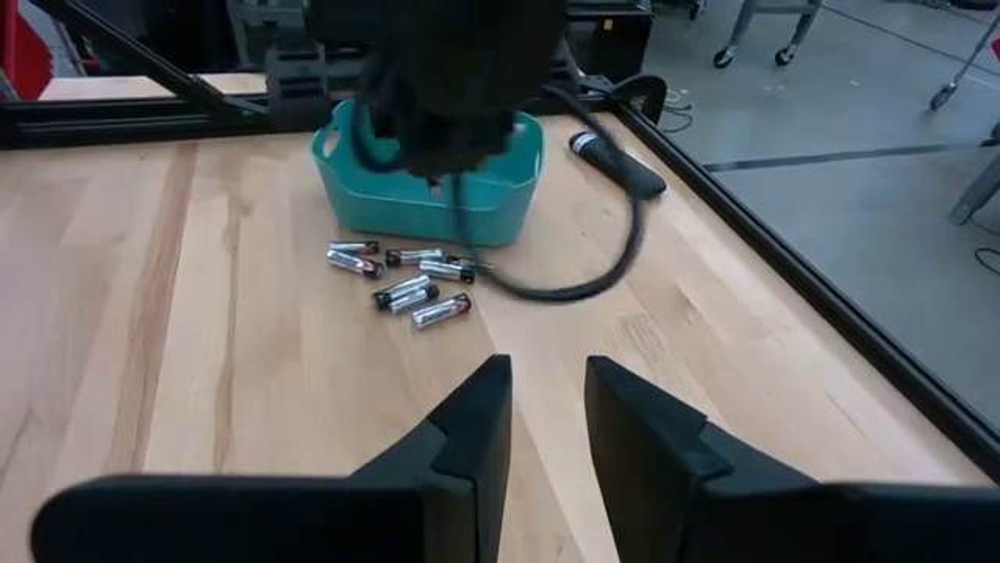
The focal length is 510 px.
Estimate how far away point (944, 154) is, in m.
2.713
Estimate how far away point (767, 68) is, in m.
3.434
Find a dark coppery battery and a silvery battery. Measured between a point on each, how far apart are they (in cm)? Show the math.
Dark coppery battery: pixel (352, 263), depth ≈ 43.6 cm
Silvery battery: pixel (453, 307), depth ≈ 41.0 cm
Offset across the image ≈ 9.7 cm
Depth offset = 43.6 − 41.0 = 2.6 cm
Distance = √(offset across the image² + depth offset²) = √(9.7² + 2.6²) = 10.0 cm
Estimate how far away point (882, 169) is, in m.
2.510
